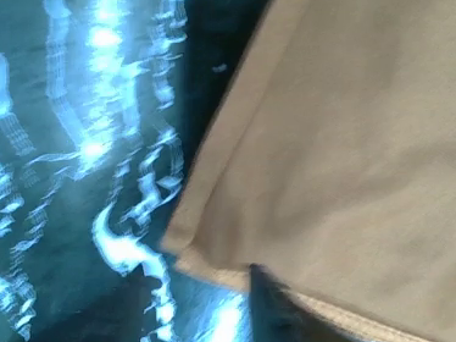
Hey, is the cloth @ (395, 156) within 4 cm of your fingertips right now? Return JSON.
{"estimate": false}
